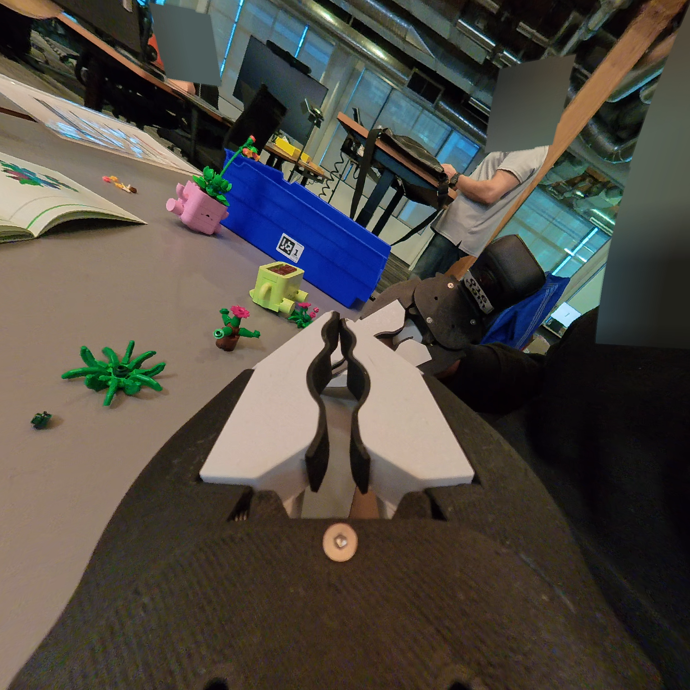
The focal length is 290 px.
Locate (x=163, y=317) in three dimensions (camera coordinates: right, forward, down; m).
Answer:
(-0.146, 0.233, -0.022)

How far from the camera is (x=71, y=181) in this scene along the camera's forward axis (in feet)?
1.032

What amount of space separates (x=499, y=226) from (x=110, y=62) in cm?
280.7

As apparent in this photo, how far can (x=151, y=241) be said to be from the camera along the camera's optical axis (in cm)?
31.4

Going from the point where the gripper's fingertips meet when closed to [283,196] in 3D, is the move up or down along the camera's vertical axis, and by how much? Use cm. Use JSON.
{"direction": "up", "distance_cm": 20.4}

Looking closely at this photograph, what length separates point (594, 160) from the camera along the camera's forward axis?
326.4 centimetres

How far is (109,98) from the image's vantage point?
76.32 inches

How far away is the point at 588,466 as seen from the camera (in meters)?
0.194

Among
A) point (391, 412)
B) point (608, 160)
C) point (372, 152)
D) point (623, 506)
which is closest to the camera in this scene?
point (391, 412)

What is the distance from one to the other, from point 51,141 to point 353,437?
560 mm

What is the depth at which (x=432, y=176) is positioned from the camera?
1.517 metres

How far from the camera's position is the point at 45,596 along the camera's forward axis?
0.098 meters

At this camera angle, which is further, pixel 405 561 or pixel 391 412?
pixel 391 412

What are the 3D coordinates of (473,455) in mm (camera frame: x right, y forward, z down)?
(31, 69, 27)

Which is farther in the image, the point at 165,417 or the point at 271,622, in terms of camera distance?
the point at 165,417

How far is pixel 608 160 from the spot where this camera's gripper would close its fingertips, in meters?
4.487

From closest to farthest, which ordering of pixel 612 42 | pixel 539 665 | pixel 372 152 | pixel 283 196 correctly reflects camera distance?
pixel 539 665, pixel 283 196, pixel 372 152, pixel 612 42

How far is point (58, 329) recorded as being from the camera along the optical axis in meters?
0.176

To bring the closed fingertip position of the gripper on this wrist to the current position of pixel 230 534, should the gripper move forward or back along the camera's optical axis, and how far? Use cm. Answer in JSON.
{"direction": "back", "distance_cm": 10.2}

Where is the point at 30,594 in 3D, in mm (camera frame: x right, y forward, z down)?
(-105, 97, 84)

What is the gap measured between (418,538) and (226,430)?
0.168 ft

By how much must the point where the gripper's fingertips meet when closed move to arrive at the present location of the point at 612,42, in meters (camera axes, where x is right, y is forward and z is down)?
(2.336, 2.374, -2.622)

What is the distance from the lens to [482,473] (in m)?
0.066

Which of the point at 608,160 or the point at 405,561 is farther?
the point at 608,160

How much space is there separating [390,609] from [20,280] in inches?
10.80

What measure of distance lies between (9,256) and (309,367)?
251mm

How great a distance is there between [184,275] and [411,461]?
30.8 centimetres
